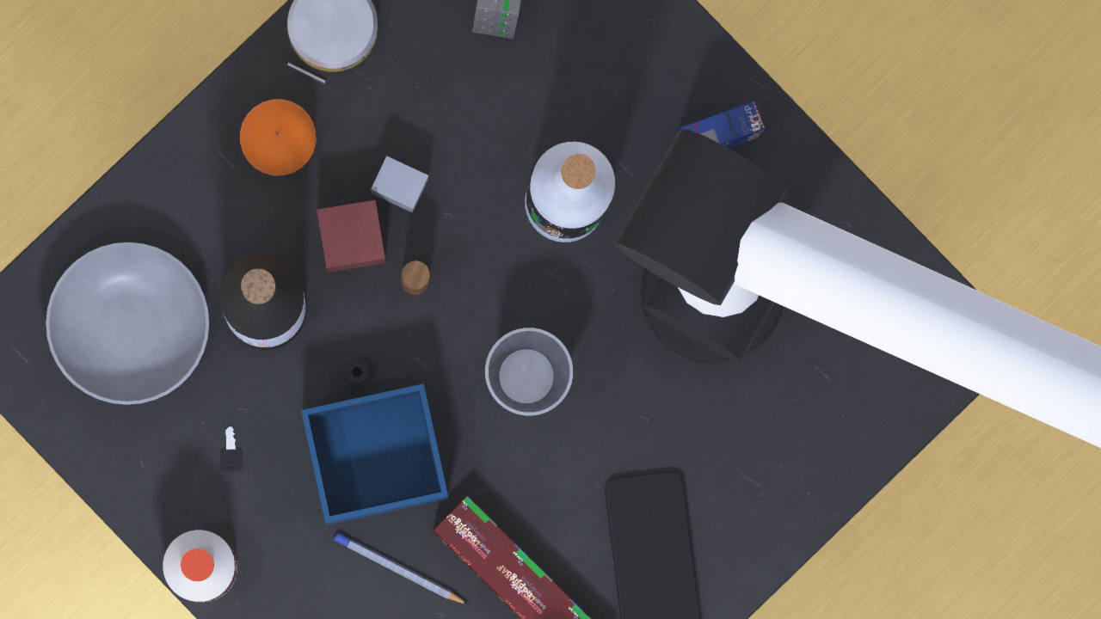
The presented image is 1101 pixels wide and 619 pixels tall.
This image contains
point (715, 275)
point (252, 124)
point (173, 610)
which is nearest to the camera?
point (715, 275)

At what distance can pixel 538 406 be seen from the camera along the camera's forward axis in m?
4.415

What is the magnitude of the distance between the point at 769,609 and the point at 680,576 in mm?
916

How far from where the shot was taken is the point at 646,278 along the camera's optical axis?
4435 millimetres

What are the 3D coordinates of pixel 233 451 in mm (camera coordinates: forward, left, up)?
(4440, 298, -134)

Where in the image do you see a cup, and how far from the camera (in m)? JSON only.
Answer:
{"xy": [529, 371], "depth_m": 4.455}

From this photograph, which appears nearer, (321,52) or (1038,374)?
(1038,374)

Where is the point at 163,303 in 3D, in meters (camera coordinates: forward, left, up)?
(4.446, 0.364, 0.005)

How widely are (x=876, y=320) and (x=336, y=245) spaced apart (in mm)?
645

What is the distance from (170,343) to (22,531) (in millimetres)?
934

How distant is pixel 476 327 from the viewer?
4.460 meters

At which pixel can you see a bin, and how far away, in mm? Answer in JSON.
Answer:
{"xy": [374, 454], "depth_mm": 4445}

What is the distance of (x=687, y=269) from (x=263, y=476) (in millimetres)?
672

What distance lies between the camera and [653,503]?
4.447m

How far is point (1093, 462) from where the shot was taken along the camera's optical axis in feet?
17.622

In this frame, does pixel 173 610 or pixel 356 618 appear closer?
pixel 356 618

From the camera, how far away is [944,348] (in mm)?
3983

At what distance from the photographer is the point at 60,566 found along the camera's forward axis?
5319 millimetres

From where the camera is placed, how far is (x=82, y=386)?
4.402 metres
